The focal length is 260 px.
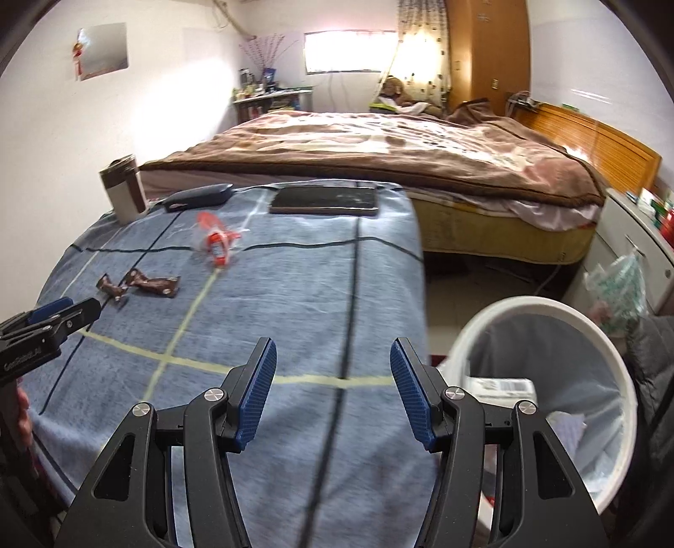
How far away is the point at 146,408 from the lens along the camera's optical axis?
62mm

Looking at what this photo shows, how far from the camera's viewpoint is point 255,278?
25.6cm

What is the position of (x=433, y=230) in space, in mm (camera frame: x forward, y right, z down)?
(693, 297, -143)

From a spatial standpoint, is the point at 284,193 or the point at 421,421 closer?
the point at 421,421

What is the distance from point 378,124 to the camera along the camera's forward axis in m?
1.300

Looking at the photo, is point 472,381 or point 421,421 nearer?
point 421,421

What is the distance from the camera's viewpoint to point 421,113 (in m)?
1.930

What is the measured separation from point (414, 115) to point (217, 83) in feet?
5.988

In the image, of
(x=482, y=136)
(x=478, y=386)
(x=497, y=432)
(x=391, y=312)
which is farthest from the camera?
(x=482, y=136)

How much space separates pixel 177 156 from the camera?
2.516 ft

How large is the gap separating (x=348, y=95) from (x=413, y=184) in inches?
88.89

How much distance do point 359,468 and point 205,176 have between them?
808 mm

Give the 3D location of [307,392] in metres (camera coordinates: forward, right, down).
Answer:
(0.166, -0.015, 0.076)

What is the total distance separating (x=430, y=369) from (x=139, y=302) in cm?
29.7

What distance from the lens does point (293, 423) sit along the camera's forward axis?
0.149 meters

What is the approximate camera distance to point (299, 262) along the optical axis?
271mm

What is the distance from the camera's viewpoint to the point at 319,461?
130 millimetres

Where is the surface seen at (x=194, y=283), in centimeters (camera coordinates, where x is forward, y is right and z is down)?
(25.9, -14.8, 0.3)

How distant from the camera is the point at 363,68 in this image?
1959mm

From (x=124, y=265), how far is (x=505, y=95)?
236.7cm

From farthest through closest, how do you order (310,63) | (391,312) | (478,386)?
1. (310,63)
2. (391,312)
3. (478,386)

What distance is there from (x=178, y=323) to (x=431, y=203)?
0.657m
